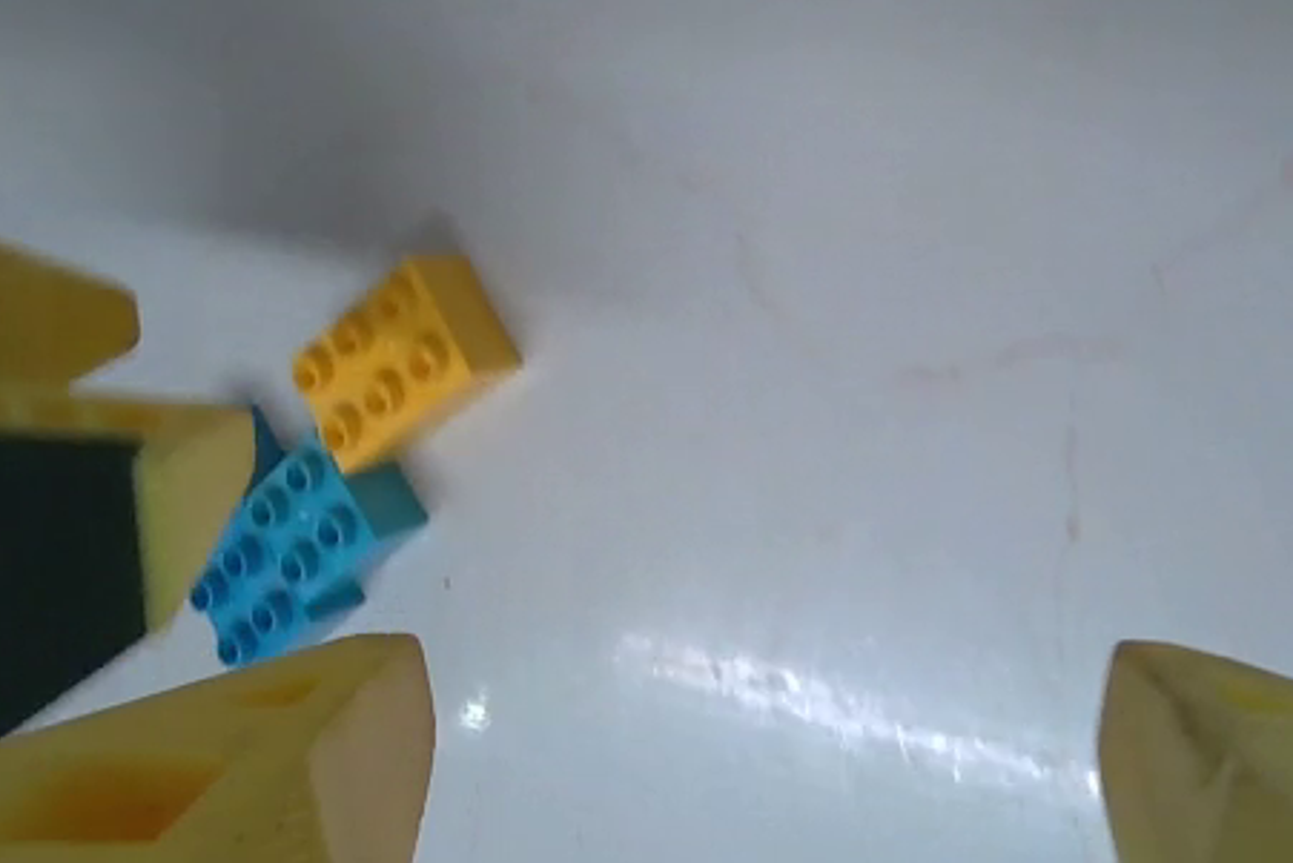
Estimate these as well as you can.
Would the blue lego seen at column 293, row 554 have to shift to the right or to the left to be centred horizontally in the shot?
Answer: Right
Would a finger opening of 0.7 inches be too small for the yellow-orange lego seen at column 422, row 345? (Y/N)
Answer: Y
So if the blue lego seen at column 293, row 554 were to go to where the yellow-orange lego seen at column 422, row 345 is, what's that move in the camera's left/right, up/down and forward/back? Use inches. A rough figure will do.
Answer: Right 1 inch, up 2 inches, back 1 inch
